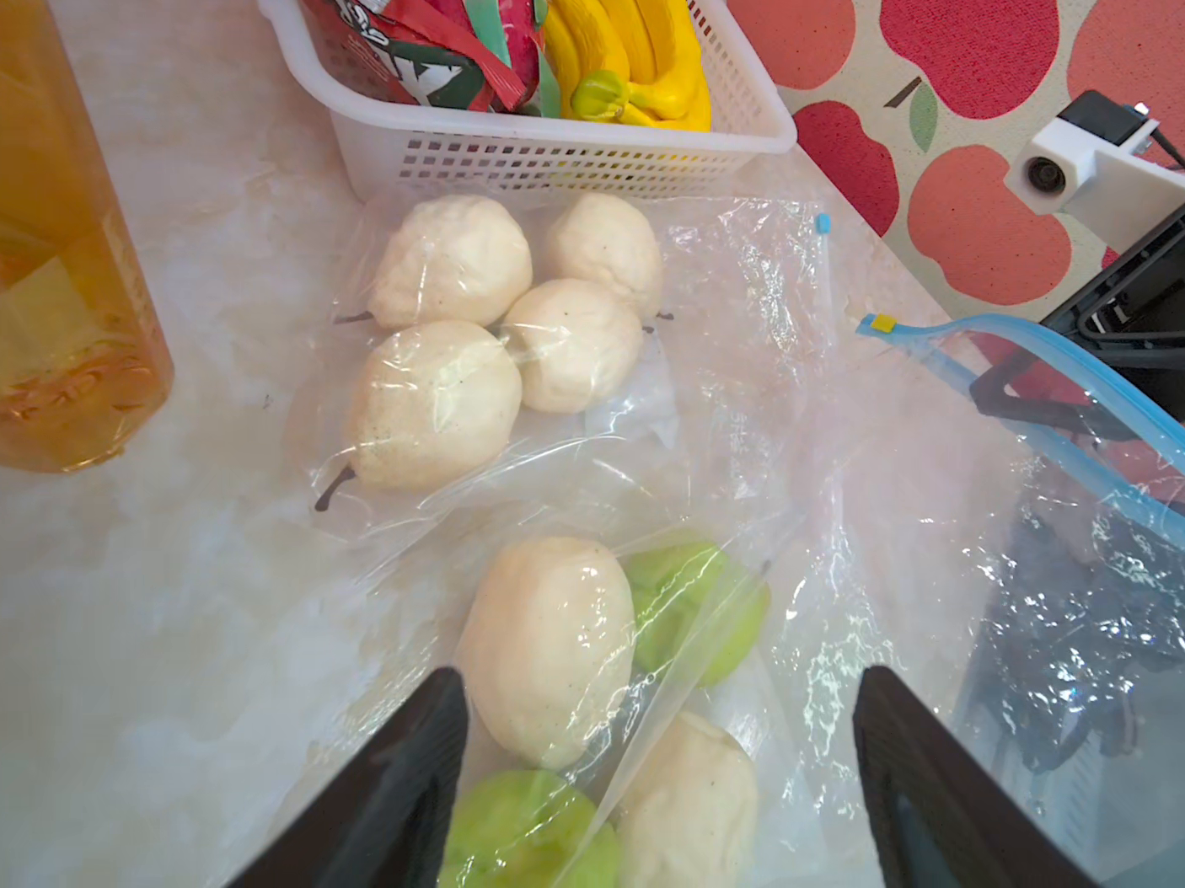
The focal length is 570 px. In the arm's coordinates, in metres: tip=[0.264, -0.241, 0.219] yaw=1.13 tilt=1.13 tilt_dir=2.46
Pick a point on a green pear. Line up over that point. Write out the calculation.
Green pear: at (521, 819)
Going straight down, the gripper lands at: (453, 755)
Offset right in the image ≈ 0.021 m
Offset up in the image ≈ -0.020 m
Image right, in the arm's axes = (cos(yaw), sin(yaw)) = (cos(1.13), sin(1.13)) = (0.427, 0.904)
Image up, in the arm's axes = (-sin(yaw), cos(yaw)) = (-0.904, 0.427)
Move = offset right × image right + offset up × image up = 0.021 × (0.427, 0.904) + (-0.020) × (-0.904, 0.427) = (0.027, 0.010) m
Goal = tip + move = (0.264, -0.241) + (0.027, 0.010) = (0.291, -0.231) m
Length of the move = √(0.027² + 0.010²) = 0.029 m
Lined up before the move (within 0.02 m)? 0.029 ≥ 0.02, so no
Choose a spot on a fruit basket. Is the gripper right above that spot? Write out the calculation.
Fruit basket: at (453, 135)
Going straight down, the gripper lands at: (453, 755)
Offset right in the image ≈ -0.067 m
Offset up in the image ≈ 0.259 m
Image right, in the arm's axes = (cos(yaw), sin(yaw)) = (cos(1.13), sin(1.13)) = (0.427, 0.904)
Image up, in the arm's axes = (-sin(yaw), cos(yaw)) = (-0.904, 0.427)
Move = offset right × image right + offset up × image up = -0.067 × (0.427, 0.904) + 0.259 × (-0.904, 0.427) = (-0.263, 0.050) m
Goal = tip + move = (0.264, -0.241) + (-0.263, 0.050) = (0.001, -0.191) m
Length of the move = √((-0.263)² + 0.050²) = 0.268 m
Lined up (within 0.02 m)? 0.268 ≥ 0.02, so no
